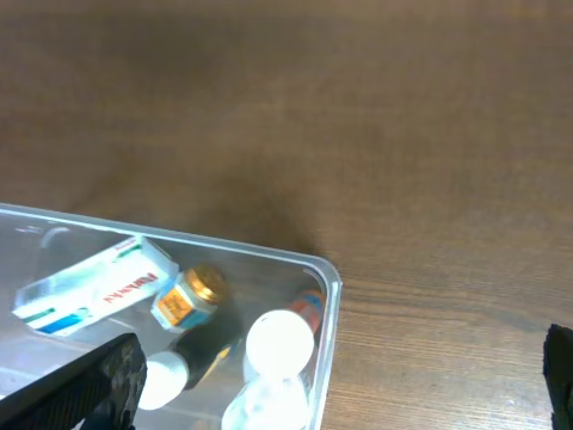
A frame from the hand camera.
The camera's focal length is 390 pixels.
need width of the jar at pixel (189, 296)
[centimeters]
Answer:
about 6.0 cm
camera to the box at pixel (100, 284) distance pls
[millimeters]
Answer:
about 311 mm
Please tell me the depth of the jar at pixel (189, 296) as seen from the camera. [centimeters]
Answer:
about 30.8 cm
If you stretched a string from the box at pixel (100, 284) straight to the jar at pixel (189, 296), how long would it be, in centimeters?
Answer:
about 7.4 cm
